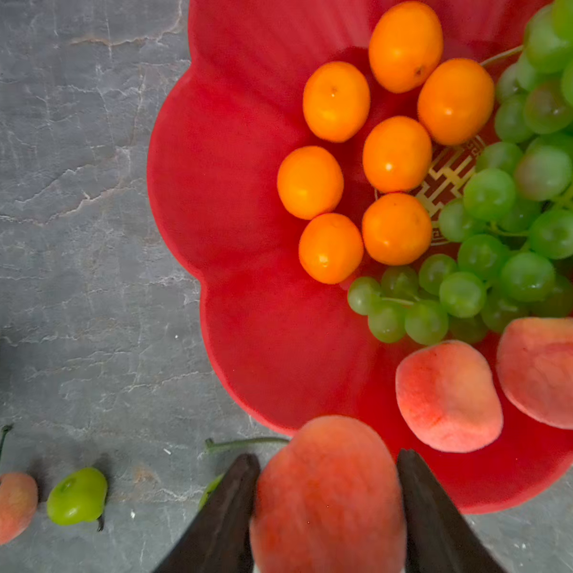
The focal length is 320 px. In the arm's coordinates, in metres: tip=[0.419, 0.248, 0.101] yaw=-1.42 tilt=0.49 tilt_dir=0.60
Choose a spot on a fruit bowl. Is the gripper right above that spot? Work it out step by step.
Fruit bowl: pixel (299, 359)
Where the gripper would land: (322, 468)
Gap right in the picture ≈ -0.024 m
Gap up in the picture ≈ 0.015 m
Picture right, in the arm's axes = (cos(yaw), sin(yaw)) = (cos(-1.42), sin(-1.42)) = (0.150, -0.989)
Picture up, in the arm's axes = (-sin(yaw), cos(yaw)) = (0.989, 0.150)
Move = gap right × picture right + gap up × picture up = -0.024 × (0.150, -0.989) + 0.015 × (0.989, 0.150) = (0.011, 0.026) m
Target = tip + move = (0.419, 0.248) + (0.011, 0.026) = (0.430, 0.274) m
Distance to move = √(0.011² + 0.026²) = 0.028 m
Lined up (within 0.02 m)? 0.028 ≥ 0.02, so no
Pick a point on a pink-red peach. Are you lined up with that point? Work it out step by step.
Pink-red peach: pixel (563, 378)
Where the gripper would land: (322, 468)
Gap right in the picture ≈ 0.075 m
Gap up in the picture ≈ 0.021 m
Picture right, in the arm's axes = (cos(yaw), sin(yaw)) = (cos(-1.42), sin(-1.42)) = (0.150, -0.989)
Picture up, in the arm's axes = (-sin(yaw), cos(yaw)) = (0.989, 0.150)
Move = gap right × picture right + gap up × picture up = 0.075 × (0.150, -0.989) + 0.021 × (0.989, 0.150) = (0.032, -0.071) m
Target = tip + move = (0.419, 0.248) + (0.032, -0.071) = (0.451, 0.177) m
Distance to move = √(0.032² + (-0.071)²) = 0.078 m
Lined up (within 0.02 m)? 0.078 ≥ 0.02, so no
